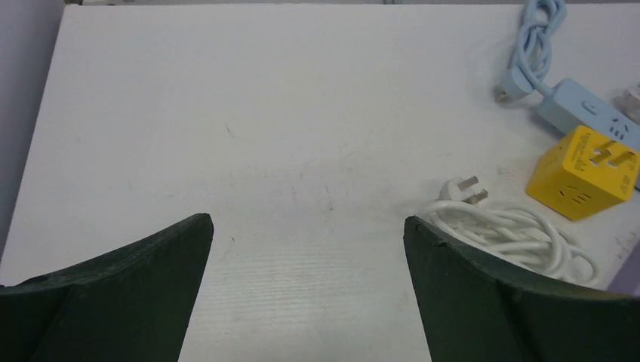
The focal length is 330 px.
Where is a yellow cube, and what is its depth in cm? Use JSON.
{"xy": [581, 173], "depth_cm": 28.8}
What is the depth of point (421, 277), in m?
0.123
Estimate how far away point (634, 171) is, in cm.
29.0
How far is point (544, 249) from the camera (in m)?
0.283
